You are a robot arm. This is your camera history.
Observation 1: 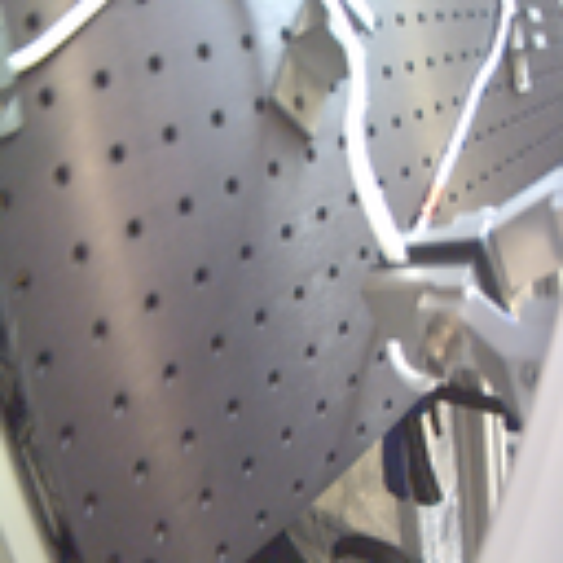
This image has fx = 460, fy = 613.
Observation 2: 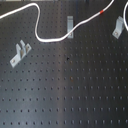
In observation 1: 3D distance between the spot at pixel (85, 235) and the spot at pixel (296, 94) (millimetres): 117
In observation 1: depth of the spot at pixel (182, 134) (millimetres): 195
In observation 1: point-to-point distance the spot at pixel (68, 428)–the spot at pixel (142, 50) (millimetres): 123
